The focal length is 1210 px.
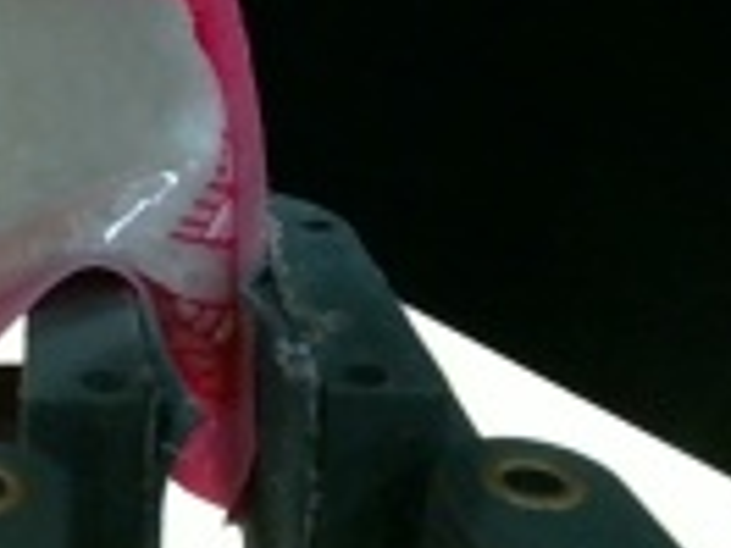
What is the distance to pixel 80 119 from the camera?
9.5 cm

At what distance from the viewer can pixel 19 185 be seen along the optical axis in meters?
0.092

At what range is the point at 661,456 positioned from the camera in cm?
32.5

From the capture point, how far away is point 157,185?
0.101 m

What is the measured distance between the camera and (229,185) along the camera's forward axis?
0.346ft

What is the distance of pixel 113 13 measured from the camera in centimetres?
9.6

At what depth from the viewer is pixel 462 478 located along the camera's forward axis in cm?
7.6

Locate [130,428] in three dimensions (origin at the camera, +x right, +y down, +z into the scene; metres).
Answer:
(-0.016, 0.010, 0.079)

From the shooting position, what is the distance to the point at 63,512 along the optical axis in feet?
0.223

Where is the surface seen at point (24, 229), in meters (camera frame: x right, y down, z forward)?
(-0.027, -0.004, 0.094)

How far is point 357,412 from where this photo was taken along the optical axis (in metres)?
0.081
